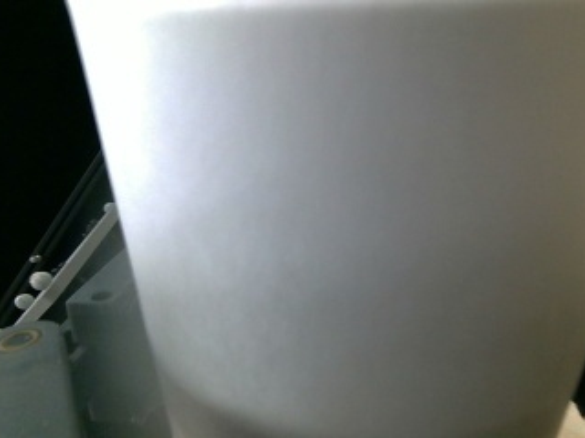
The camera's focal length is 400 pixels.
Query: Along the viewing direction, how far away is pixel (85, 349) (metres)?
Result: ~0.067 m
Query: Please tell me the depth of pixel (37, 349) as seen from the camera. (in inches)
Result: ~2.5 in
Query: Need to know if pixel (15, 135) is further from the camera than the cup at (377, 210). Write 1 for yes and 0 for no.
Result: 1
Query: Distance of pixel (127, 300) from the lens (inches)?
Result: ~2.8 in
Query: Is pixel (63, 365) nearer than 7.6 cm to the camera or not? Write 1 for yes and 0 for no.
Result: 1
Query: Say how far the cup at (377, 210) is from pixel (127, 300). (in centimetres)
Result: ~4.9 cm
